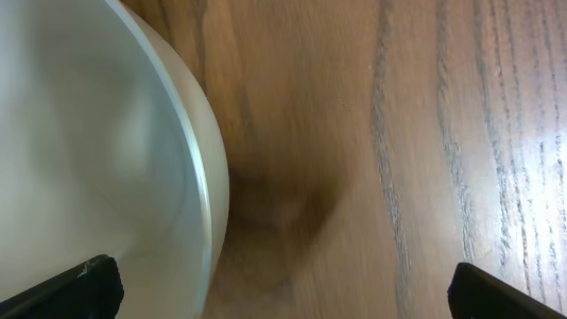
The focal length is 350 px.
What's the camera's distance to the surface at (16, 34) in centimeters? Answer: ~15.2 centimetres.
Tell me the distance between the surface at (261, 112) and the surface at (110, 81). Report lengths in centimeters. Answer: ~7.2 centimetres.
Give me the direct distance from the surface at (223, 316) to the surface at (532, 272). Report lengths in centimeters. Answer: ~13.8 centimetres.
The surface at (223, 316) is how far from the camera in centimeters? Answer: ~16.8 centimetres.
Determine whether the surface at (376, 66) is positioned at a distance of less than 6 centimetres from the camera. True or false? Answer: False.
